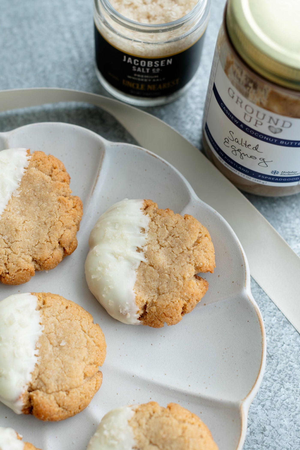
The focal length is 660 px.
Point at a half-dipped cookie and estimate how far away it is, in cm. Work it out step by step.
Position in the image: (148, 263)
Edges: (92, 229), (203, 295)
Apparent size = √((203 − 92)² + (295 − 229)²) = 129 px
True size ≈ 6.9 cm
Depth = focal length × true size ÷ apparent size = 660 × 6.9 ÷ 129 = 35.3 cm
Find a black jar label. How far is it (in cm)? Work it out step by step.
Position in the image: (146, 69)
Edges: (96, 65), (195, 71)
Apparent size = √((195 − 96)² + (71 − 65)²) = 99 px
True size ≈ 5.9 cm
Depth = focal length × true size ÷ apparent size = 660 × 5.9 ÷ 99 = 39.3 cm
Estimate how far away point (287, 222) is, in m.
0.413
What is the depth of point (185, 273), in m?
0.353
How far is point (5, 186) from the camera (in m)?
0.363
